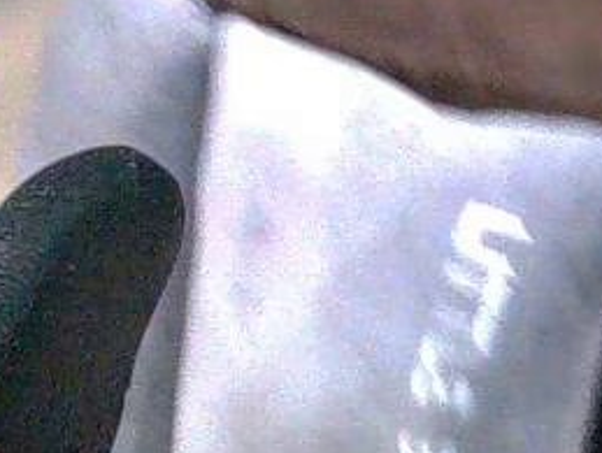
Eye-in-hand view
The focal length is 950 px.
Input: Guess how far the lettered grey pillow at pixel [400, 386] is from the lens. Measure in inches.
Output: 14.8 in, roughly.
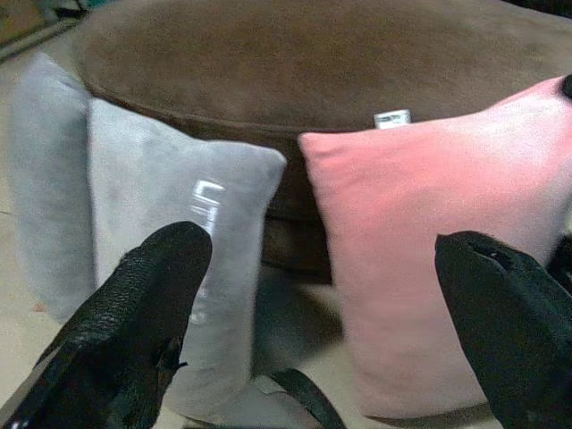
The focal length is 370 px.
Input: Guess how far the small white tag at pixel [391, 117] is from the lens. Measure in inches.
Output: 13.9 in, roughly.
